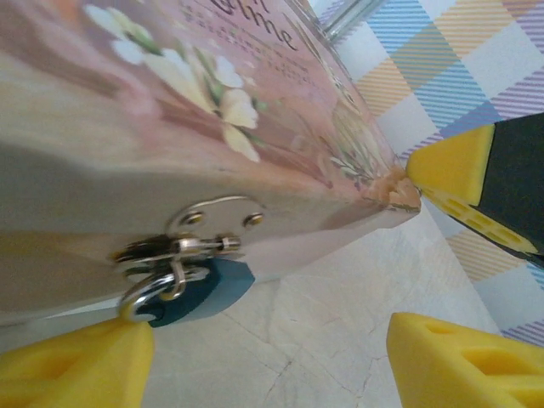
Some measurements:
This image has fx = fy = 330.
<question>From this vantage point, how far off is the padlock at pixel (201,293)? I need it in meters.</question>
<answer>0.081 m</answer>
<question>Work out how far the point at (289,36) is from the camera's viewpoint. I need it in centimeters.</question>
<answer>12.8 cm</answer>
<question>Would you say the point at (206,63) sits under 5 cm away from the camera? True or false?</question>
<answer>False</answer>
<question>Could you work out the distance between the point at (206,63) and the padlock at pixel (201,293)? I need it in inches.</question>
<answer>2.1 in</answer>
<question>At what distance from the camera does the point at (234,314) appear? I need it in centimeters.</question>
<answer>15.3 cm</answer>
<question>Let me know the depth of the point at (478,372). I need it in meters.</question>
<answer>0.060 m</answer>
